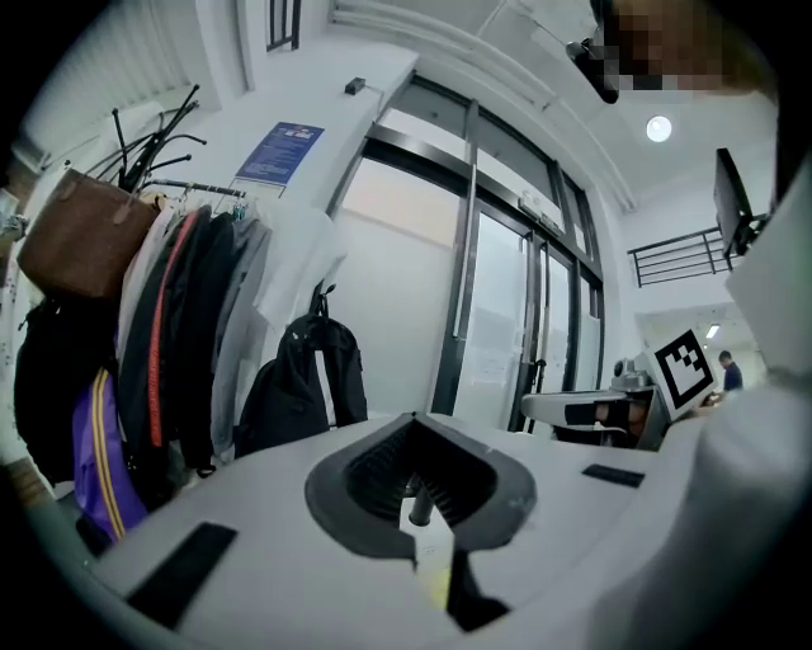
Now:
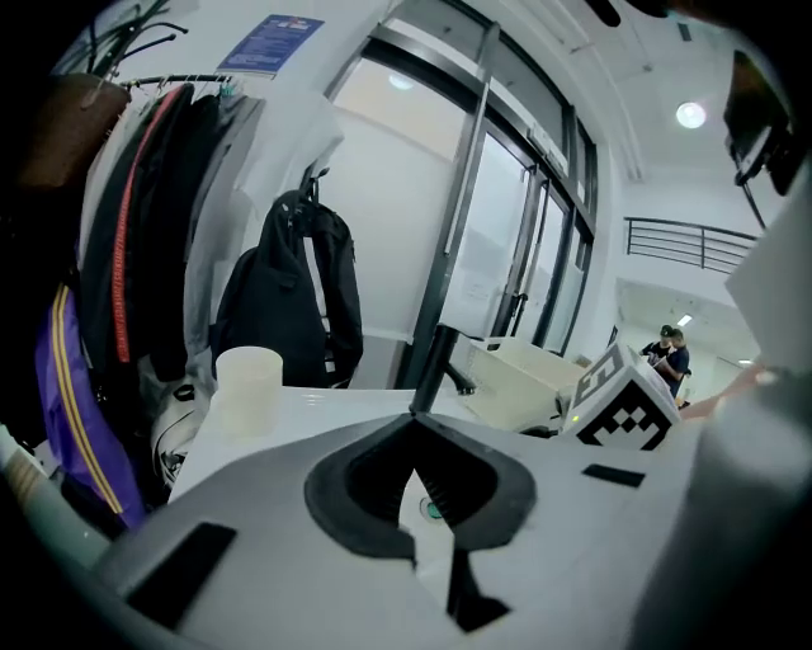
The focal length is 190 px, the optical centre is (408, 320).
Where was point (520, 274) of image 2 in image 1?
[534, 341]
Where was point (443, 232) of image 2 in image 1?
[450, 317]
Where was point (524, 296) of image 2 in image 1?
[542, 362]
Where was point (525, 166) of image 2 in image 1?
[522, 235]
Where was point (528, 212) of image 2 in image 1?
[531, 278]
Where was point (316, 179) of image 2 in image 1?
[324, 296]
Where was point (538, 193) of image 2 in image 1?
[538, 257]
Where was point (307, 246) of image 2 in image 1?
[318, 360]
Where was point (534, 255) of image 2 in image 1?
[545, 319]
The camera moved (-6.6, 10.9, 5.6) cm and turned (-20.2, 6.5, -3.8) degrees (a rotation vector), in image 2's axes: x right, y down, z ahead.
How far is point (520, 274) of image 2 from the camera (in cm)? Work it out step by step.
Same point in image 1: (534, 341)
Lens distortion: too large to triangulate
Depth ≈ 148.7 cm
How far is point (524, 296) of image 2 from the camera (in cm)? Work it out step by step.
Same point in image 1: (542, 362)
Lens distortion: too large to triangulate
Depth ≈ 150.9 cm
